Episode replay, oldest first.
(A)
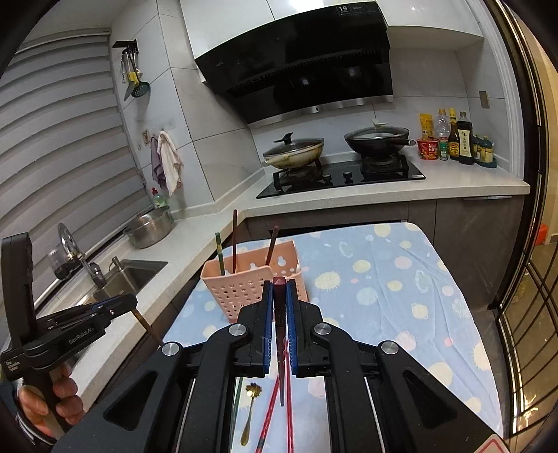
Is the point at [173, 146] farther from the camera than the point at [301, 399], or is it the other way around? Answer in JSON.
{"answer": "point at [173, 146]"}
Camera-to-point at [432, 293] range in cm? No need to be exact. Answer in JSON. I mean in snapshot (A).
{"answer_cm": 36}
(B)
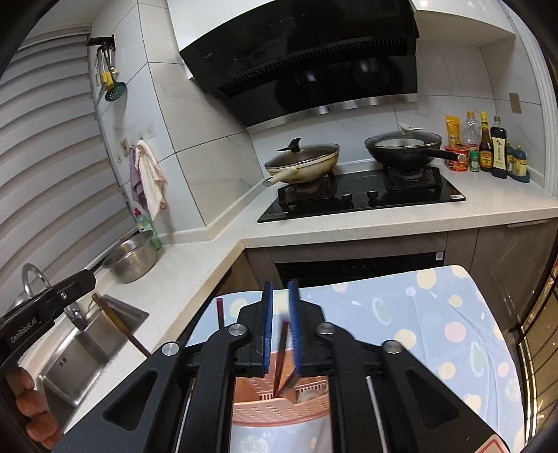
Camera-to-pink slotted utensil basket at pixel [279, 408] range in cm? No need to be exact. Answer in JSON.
{"answer_cm": 19}
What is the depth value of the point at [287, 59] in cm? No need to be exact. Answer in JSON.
{"answer_cm": 61}
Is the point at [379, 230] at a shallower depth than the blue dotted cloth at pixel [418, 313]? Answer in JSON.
{"answer": false}
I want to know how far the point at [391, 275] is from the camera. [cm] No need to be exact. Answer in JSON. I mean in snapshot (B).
{"answer_cm": 44}
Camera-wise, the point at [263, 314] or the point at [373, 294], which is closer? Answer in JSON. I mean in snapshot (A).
{"answer": "point at [263, 314]"}
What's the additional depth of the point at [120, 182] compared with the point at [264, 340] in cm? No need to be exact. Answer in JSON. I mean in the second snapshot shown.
{"answer_cm": 76}
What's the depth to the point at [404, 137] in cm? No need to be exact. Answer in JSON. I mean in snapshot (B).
{"answer_cm": 63}
